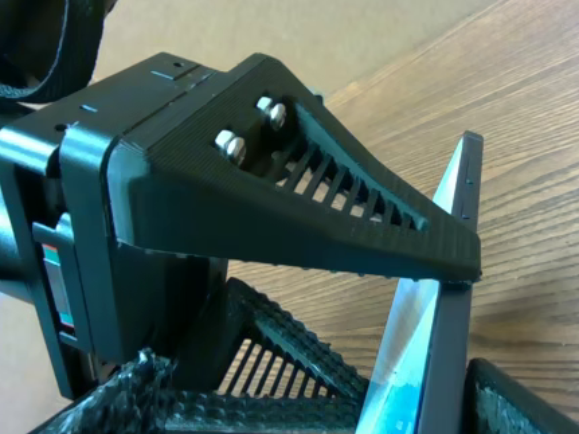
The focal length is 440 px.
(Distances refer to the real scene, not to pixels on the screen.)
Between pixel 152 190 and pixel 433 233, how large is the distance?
0.200 feet

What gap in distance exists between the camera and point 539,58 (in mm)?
338

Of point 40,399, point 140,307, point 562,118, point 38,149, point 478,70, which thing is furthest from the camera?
point 40,399

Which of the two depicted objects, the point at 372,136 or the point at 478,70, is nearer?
the point at 478,70

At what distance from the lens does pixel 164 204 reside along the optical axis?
7.7 cm

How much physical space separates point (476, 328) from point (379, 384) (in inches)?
5.55

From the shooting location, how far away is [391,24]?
0.509 m

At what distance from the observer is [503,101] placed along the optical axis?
34.1cm

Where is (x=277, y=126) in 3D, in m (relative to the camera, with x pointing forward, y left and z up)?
(0.105, 0.003, 0.022)

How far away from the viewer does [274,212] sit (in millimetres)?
80

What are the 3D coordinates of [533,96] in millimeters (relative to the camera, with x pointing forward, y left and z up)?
(318, -186, 92)

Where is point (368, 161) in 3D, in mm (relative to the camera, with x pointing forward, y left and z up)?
(109, -20, 14)

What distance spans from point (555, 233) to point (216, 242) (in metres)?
0.228

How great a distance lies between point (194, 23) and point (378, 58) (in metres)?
0.259

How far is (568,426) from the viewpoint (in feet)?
0.201

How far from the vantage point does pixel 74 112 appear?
0.291 ft

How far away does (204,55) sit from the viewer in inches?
25.44

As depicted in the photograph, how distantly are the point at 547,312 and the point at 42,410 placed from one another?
73.0cm

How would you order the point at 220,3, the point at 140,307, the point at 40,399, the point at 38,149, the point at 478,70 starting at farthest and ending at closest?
1. the point at 40,399
2. the point at 220,3
3. the point at 478,70
4. the point at 140,307
5. the point at 38,149

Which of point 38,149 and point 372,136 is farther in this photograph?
point 372,136

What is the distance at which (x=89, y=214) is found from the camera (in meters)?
0.082

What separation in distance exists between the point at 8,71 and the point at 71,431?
0.130 metres

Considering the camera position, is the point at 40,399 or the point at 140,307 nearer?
the point at 140,307
